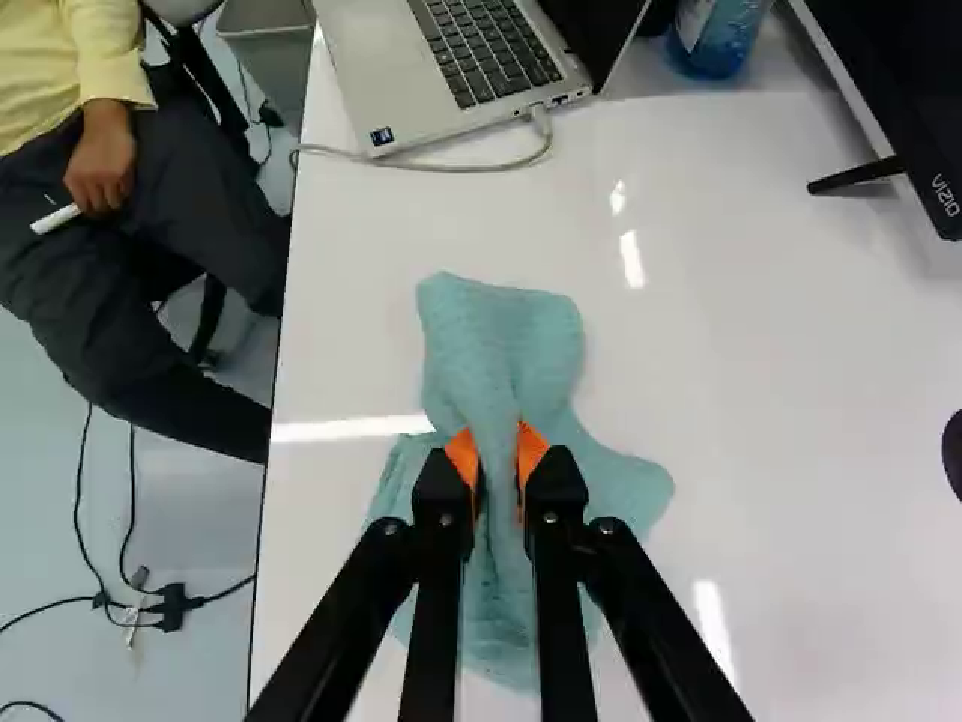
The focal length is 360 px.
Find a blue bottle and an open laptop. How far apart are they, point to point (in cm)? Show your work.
Blue bottle: pixel (720, 38), depth ≈ 31.3 cm
Open laptop: pixel (438, 66), depth ≈ 34.1 cm
Offset across the image ≈ 25.7 cm
Depth offset = 34.1 - 31.3 = 2.8 cm
Total distance = sqrt(offset across the image^2 + depth offset^2) = sqrt(25.7^2 + 2.8^2) = 25.9 cm
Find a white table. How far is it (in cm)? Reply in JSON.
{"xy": [720, 390], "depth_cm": 25.1}
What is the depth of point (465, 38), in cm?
35.4
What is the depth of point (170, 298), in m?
1.18
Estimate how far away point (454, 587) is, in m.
0.10
